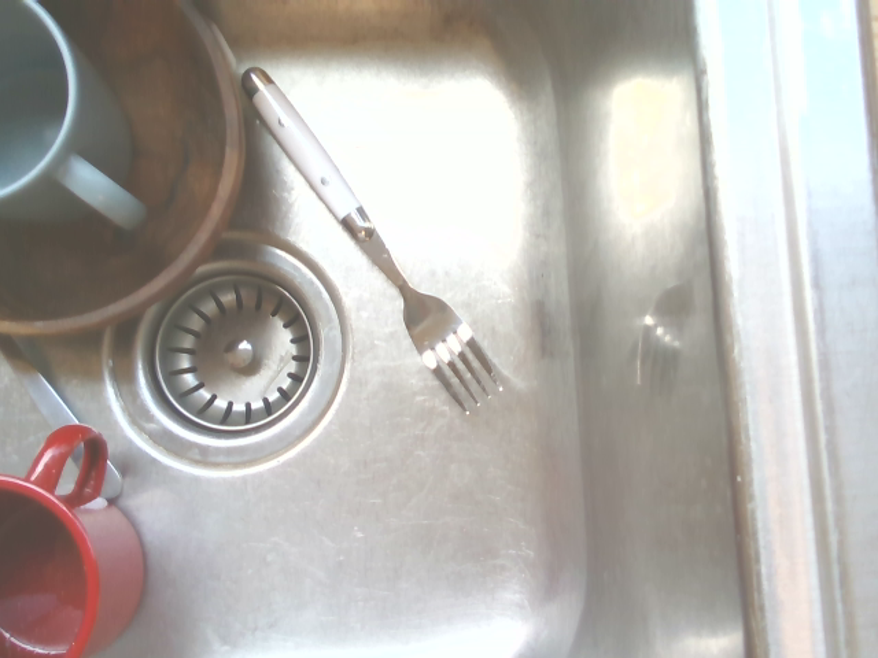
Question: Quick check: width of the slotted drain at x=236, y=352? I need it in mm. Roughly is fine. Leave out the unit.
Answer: 77

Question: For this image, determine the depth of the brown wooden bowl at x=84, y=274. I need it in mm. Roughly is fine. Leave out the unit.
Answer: 402

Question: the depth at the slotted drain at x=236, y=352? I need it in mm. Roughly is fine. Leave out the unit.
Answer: 414

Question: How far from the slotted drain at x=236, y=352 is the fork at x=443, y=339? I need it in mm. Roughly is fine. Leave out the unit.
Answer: 103

